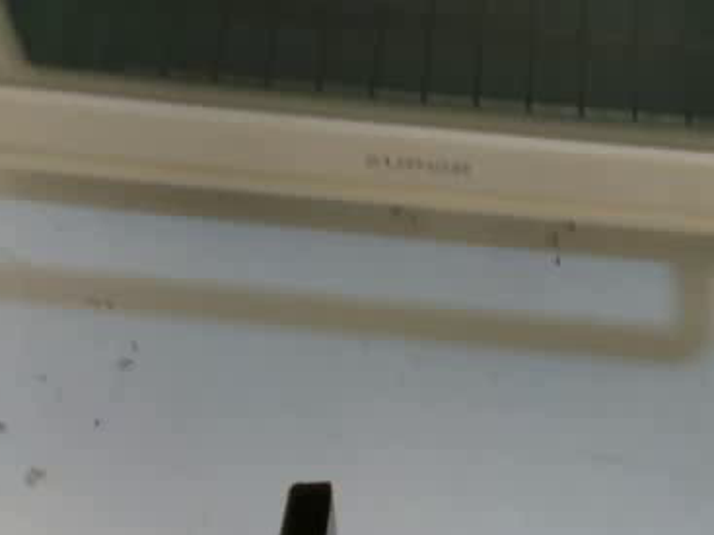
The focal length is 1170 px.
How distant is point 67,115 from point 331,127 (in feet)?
0.339

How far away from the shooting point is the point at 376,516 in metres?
0.467

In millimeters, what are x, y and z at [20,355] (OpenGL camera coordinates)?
(-141, -37, -497)

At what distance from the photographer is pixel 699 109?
437 mm

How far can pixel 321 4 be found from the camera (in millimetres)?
419

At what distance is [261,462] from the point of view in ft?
1.563

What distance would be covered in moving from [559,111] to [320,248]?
134mm

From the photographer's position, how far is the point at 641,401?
0.493 meters

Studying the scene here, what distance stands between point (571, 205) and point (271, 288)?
134mm

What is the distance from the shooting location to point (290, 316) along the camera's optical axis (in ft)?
1.669

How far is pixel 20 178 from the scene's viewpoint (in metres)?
0.539

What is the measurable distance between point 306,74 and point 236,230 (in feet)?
0.361

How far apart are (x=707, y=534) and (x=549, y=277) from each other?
0.420 ft

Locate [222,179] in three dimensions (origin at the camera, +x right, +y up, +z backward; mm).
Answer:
(-55, 36, -489)

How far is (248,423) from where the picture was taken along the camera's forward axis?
48.4 cm

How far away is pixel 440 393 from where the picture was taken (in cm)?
49.3

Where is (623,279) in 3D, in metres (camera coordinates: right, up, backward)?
(0.119, -0.005, -0.522)

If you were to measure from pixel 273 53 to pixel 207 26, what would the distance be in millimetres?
26
